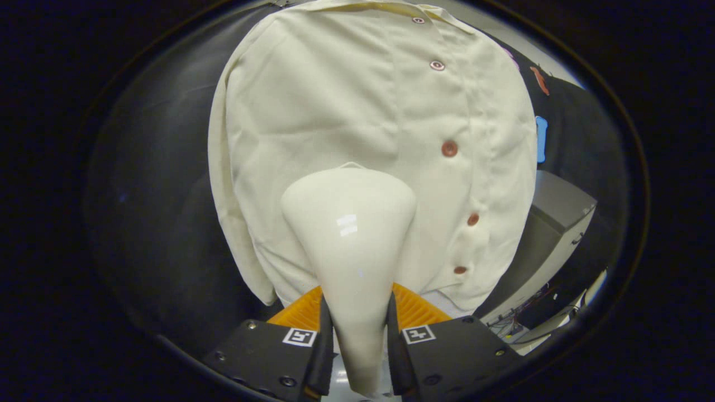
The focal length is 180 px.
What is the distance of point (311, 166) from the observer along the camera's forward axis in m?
0.126

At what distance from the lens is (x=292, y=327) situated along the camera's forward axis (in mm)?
67

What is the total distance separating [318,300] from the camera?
10.3cm

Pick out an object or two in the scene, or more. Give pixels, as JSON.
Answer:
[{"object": "white garment steamer", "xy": [349, 223]}, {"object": "grey box", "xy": [550, 223]}, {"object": "cream shirt", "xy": [313, 106]}, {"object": "buttons", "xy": [449, 148]}]

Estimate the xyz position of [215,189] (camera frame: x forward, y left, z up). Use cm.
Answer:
(14.2, 15.6, 1.8)

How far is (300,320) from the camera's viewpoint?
7.6cm

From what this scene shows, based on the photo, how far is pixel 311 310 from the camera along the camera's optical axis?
9.0 centimetres

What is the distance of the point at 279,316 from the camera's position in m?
0.076

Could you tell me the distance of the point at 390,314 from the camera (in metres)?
0.085

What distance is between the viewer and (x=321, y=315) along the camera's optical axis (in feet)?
0.277
